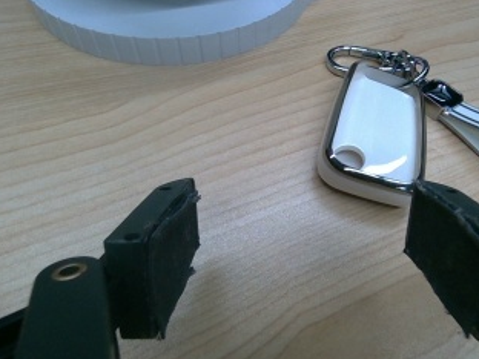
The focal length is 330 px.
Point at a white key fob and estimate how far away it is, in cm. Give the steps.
Location: (372, 151)
Opposite edges: (331, 119), (424, 150)
Size in pixels = sqrt((424 - 331)^2 + (150 - 119)^2) = 98 px
Actual size: about 3.9 cm
Depth = focal length * actual size / size in pixels = 330 * 3.9 / 98 = 13.1 cm
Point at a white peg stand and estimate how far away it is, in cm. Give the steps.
Location: (134, 31)
Opposite edges: (49, 31), (283, 31)
Size in pixels = 283 - 49 = 234 px
Actual size: about 12.3 cm
Depth = focal length * actual size / size in pixels = 330 * 12.3 / 234 = 17.3 cm
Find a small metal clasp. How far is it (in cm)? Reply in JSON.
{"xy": [409, 66], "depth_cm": 16.8}
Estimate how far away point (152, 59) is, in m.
0.166
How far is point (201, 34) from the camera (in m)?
0.162
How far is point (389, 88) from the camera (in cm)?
15.4
